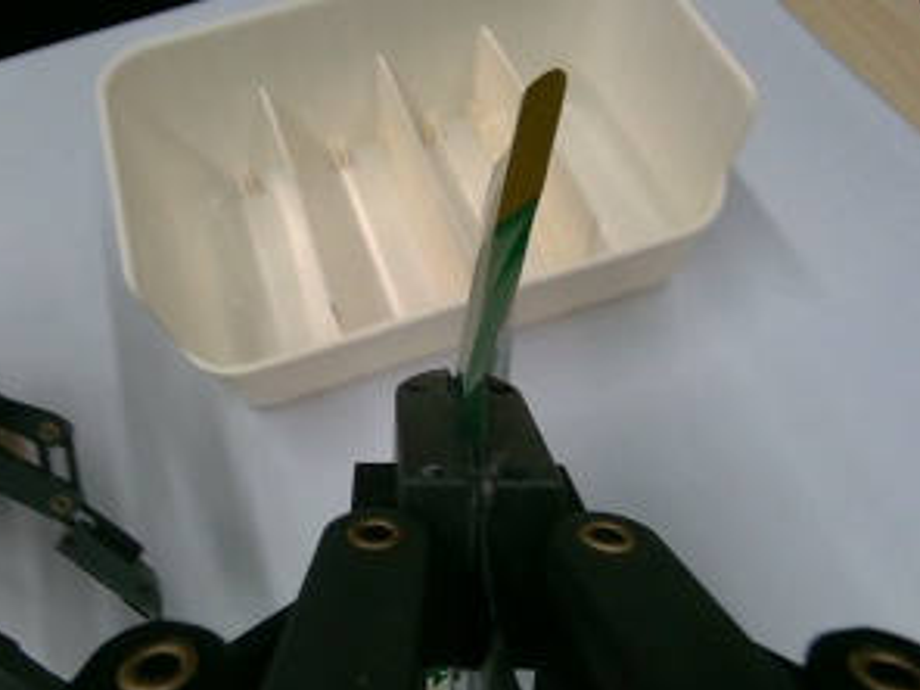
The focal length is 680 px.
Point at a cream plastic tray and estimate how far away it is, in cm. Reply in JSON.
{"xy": [309, 122], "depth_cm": 33.4}
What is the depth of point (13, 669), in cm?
20.0
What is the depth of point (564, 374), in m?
0.299
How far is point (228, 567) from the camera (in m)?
0.275
